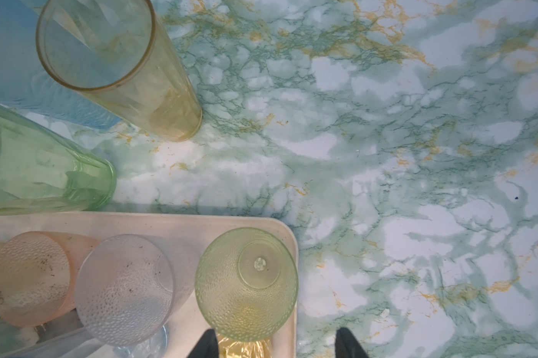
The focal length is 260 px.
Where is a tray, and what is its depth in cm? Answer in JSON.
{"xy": [100, 225], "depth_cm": 29.7}
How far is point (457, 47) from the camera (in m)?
0.312
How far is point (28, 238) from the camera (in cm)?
22.0
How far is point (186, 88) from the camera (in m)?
0.244
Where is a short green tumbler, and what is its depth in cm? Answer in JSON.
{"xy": [245, 287], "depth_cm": 18.9}
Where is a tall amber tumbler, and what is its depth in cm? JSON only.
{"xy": [90, 23], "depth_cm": 19.7}
